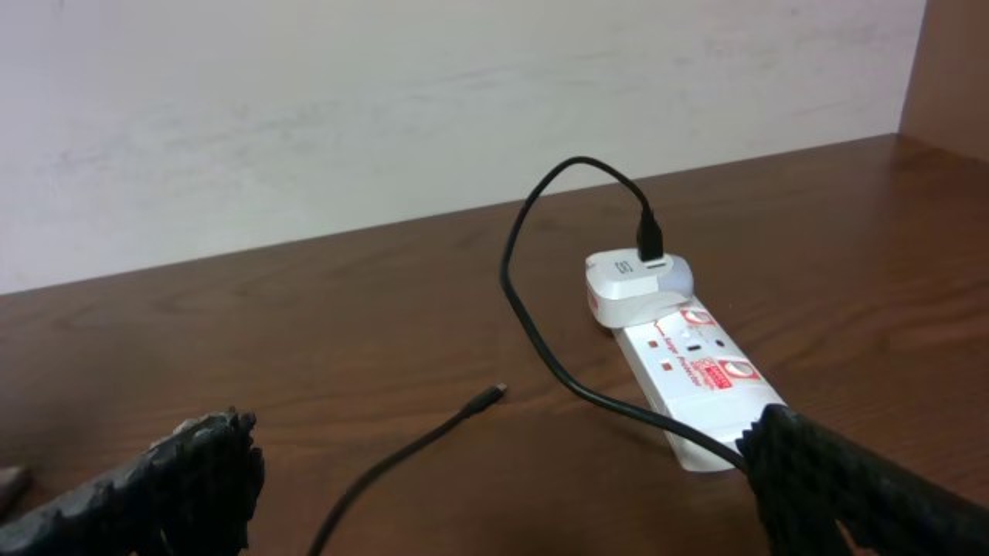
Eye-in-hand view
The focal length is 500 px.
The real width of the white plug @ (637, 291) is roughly 69 millimeters.
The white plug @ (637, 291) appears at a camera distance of 330 millimeters.
